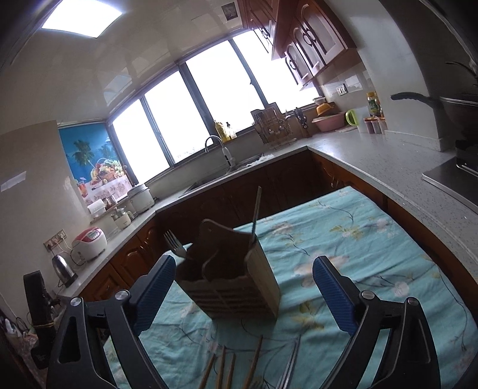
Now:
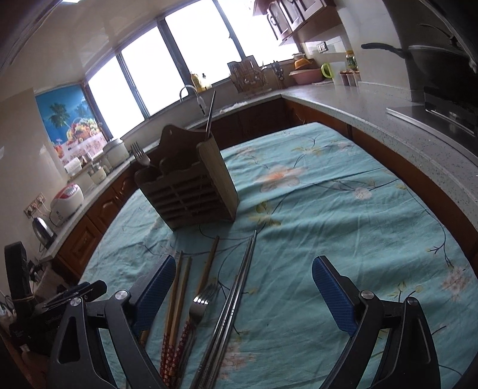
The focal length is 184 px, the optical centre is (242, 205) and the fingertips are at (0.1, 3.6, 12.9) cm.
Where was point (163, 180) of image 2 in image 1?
[206, 284]
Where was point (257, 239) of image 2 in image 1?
[301, 342]
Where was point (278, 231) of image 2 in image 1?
[322, 336]
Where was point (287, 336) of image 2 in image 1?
out of view
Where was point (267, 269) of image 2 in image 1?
[310, 371]
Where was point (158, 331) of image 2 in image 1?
out of view
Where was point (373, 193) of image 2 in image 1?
[410, 287]
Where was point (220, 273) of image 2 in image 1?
[265, 373]
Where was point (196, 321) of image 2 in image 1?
out of view
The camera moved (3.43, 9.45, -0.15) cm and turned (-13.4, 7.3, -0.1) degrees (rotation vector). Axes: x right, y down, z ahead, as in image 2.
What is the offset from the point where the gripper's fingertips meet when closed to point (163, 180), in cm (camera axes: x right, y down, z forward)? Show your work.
Match in image 1: (206, 284)
Lens distortion: too large to triangulate
Estimated depth ≈ 26.2 cm
Right of the camera ≈ -12.0 cm
Down from the camera ≈ -3.7 cm
From the fingertips = (right, down, depth) − fingertips = (-12.0, -3.7, 26.2) − (0.1, 3.6, 12.9) = (-12.1, -7.3, 13.3) cm
If I closed now, would that point be between the fingertips? no
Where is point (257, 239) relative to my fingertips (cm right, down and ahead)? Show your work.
Match in image 1: (301, 342)
Lens distortion: too large to triangulate
Estimated depth ≈ 24.3 cm
Right of the camera = (x − centre x) × depth ÷ focal length = (257 − 242) × 24.3 ÷ 184 = 2.0 cm
Down from the camera = (y − centre y) × depth ÷ focal length = (239 − 205) × 24.3 ÷ 184 = 4.5 cm
From the fingertips = (right, down, depth) − fingertips = (2.0, 4.5, 24.3) − (0.1, 3.6, 12.9) = (1.9, 0.9, 11.4) cm
If I closed now, would that point be between the fingertips? no
